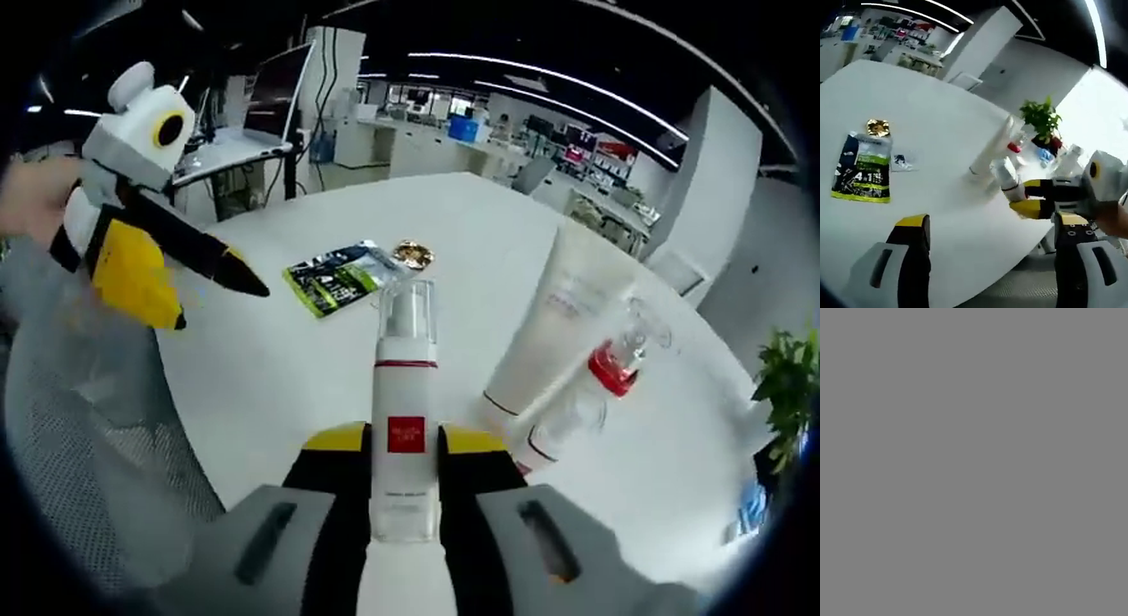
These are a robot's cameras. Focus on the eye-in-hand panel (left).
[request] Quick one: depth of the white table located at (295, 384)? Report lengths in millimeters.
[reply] About 232 millimeters
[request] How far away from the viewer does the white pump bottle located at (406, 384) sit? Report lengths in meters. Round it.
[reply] About 0.11 meters
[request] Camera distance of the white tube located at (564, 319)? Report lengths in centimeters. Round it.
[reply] About 15 centimeters
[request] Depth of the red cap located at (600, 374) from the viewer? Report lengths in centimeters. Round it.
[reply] About 13 centimeters
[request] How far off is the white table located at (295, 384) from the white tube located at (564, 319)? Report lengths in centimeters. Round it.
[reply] About 23 centimeters
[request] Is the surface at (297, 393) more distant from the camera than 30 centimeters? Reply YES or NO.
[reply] NO
